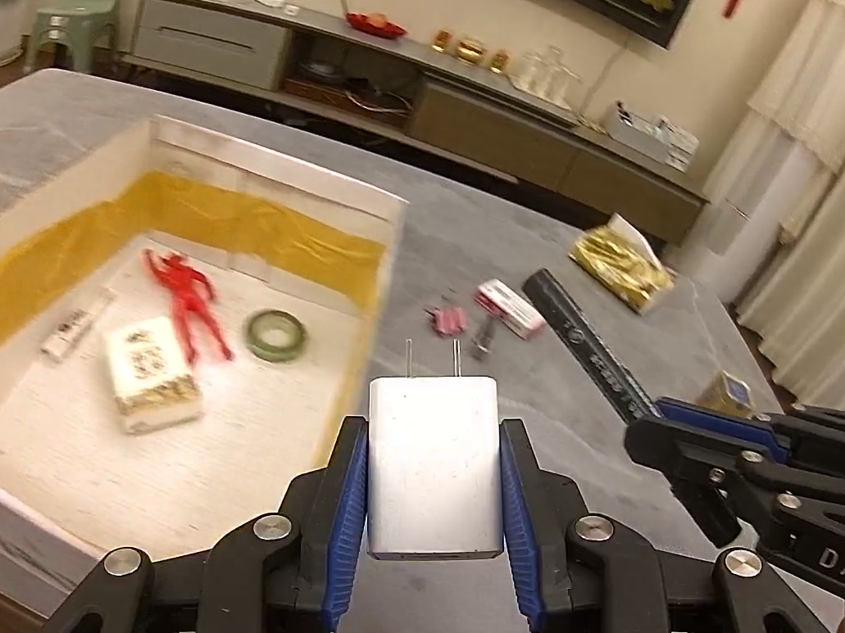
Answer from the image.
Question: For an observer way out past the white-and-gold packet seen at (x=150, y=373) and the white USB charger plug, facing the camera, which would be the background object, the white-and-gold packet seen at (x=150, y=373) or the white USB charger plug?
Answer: the white USB charger plug

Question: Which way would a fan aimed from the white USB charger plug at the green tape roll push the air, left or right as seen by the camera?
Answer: left

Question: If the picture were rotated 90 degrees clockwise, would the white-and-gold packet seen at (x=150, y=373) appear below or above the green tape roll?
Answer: above

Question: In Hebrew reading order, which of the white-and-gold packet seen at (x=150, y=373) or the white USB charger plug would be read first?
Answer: the white USB charger plug

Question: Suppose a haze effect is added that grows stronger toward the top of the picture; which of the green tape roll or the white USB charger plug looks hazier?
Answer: the green tape roll

